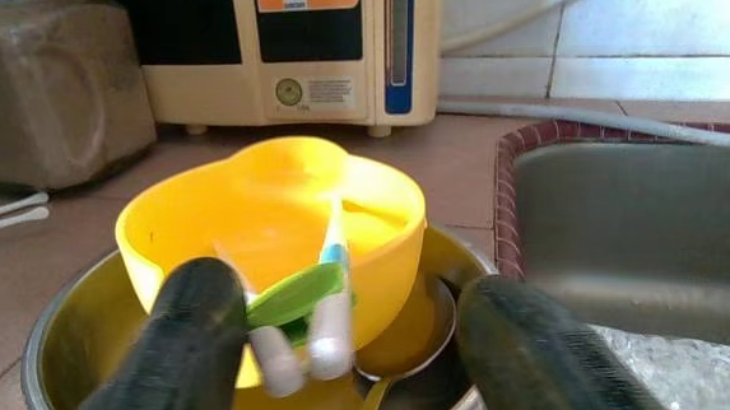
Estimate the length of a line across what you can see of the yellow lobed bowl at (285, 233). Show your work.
True size ≈ 11.0 cm
Edge pixels: (125, 206), (419, 257)
Apparent size = √((419 − 125)² + (257 − 206)²) = 298 px
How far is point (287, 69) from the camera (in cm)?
36.4
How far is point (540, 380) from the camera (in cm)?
7.1
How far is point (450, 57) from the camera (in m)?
0.489
